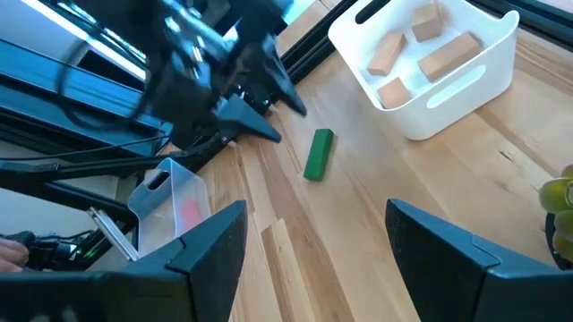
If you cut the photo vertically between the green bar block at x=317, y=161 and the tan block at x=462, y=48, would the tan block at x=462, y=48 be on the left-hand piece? No.
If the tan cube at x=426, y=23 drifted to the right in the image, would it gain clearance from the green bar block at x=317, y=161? Yes.
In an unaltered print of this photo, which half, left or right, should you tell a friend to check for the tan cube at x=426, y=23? Right.
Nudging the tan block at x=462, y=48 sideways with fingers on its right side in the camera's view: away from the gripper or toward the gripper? Toward the gripper.
